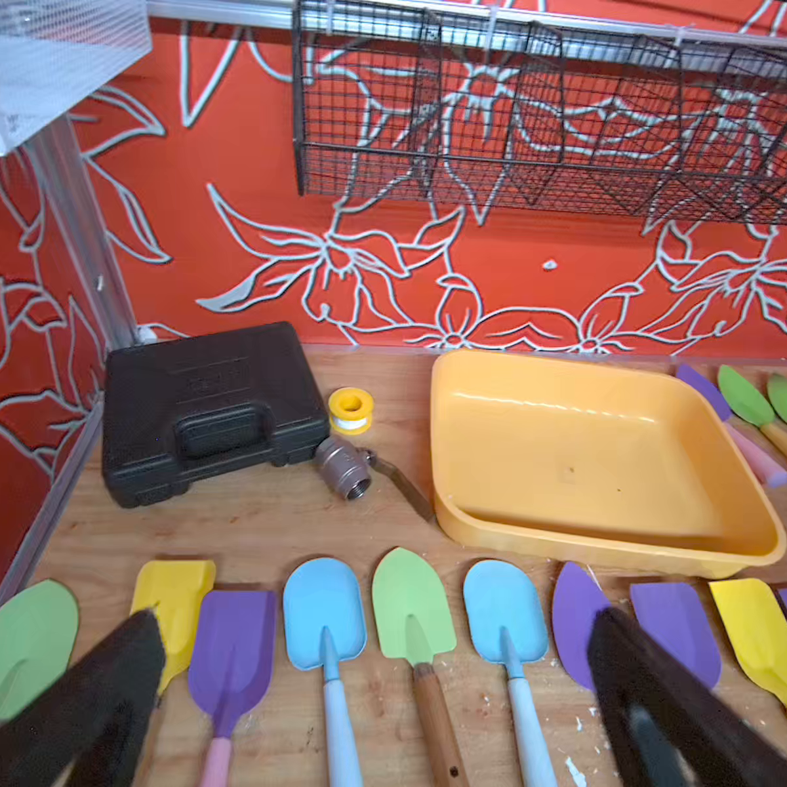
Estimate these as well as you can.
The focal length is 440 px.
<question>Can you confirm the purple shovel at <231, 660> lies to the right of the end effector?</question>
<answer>no</answer>
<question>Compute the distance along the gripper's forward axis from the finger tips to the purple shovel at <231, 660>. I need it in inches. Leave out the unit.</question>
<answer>6.5</answer>
